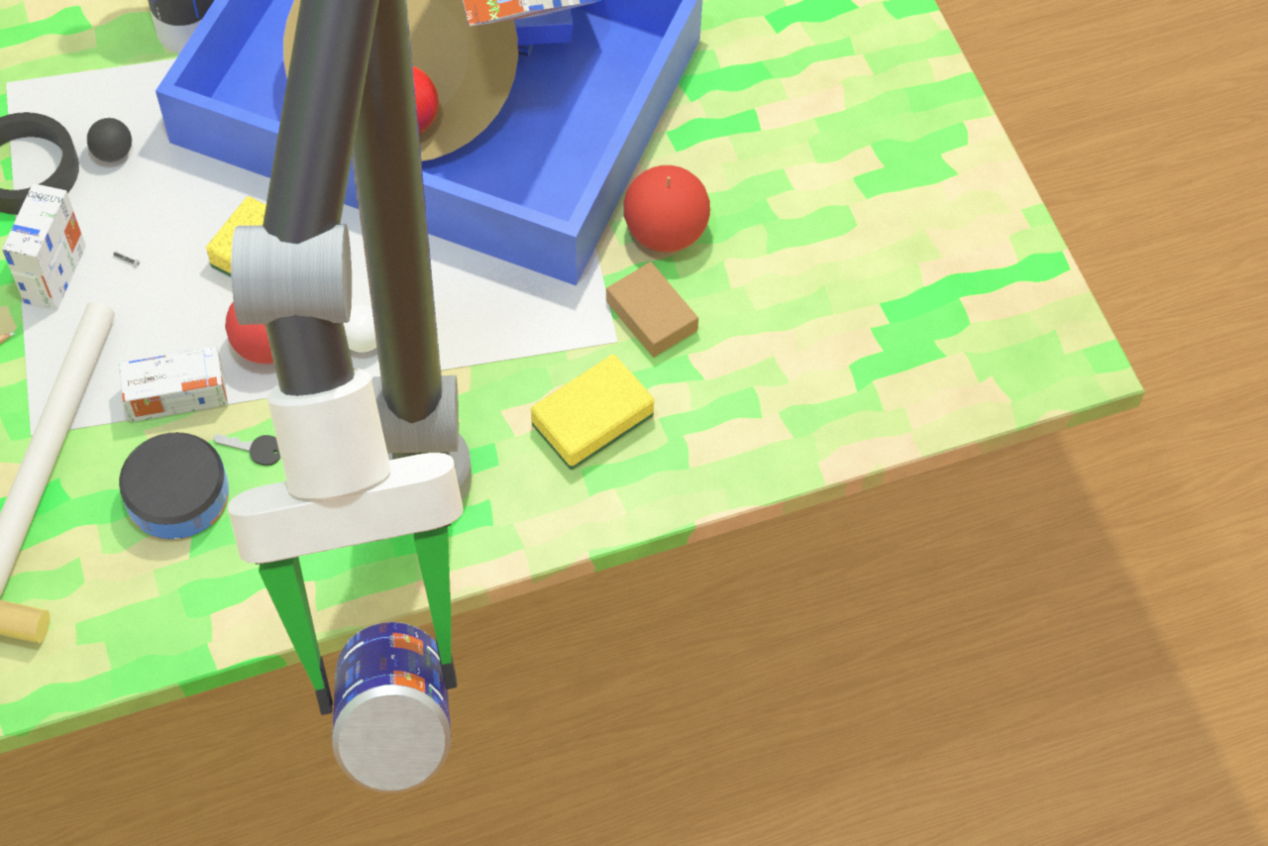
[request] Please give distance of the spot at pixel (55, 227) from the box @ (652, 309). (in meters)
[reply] 0.51
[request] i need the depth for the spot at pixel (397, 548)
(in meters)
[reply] 1.74
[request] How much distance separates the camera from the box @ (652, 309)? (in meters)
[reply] 1.83
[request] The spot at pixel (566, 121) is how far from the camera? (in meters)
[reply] 1.95
